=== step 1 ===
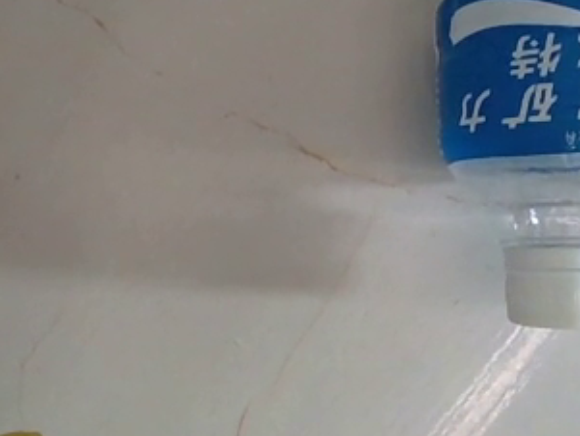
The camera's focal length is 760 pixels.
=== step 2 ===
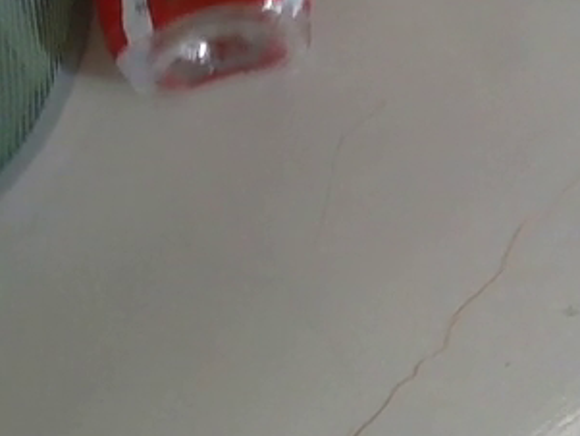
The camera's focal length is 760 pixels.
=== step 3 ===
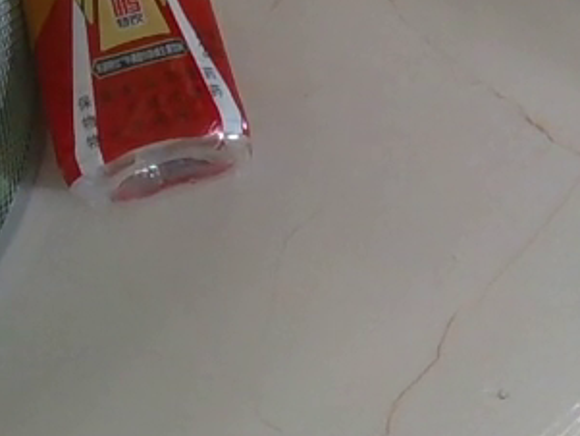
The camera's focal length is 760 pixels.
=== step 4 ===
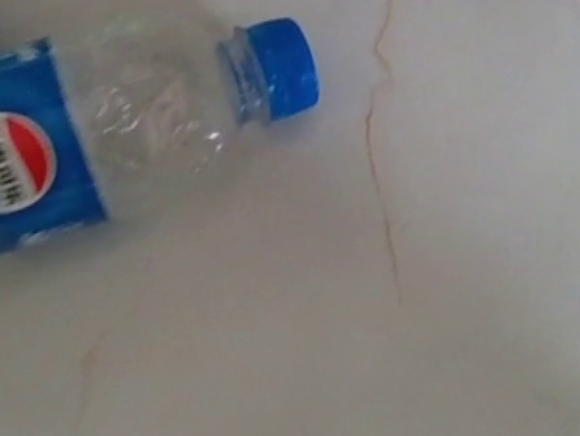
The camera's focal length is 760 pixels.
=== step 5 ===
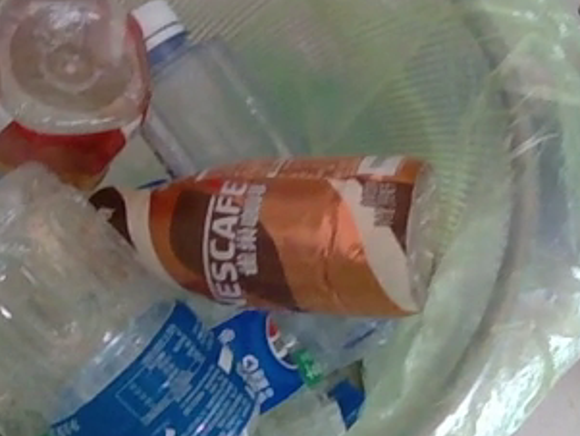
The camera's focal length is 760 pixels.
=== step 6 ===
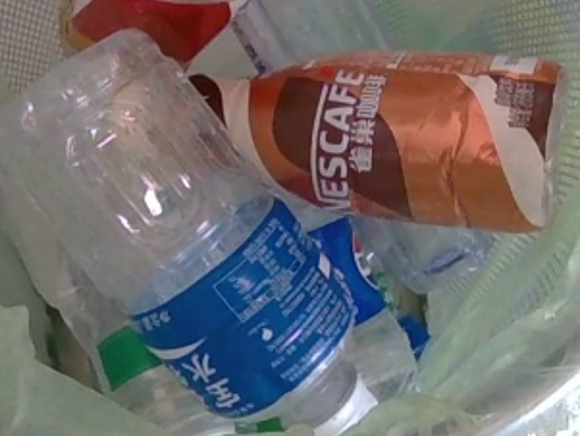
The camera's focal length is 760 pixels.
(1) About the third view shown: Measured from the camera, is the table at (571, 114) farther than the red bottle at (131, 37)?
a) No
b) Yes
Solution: b
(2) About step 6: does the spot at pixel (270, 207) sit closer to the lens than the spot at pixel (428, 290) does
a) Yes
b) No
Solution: a
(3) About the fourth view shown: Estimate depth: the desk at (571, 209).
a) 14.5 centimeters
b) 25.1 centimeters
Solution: b
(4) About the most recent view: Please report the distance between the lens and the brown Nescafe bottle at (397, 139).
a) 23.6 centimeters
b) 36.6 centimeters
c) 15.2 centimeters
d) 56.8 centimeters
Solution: a
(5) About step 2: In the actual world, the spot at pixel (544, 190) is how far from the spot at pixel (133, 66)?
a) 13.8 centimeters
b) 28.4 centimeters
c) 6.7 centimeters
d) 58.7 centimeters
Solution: a
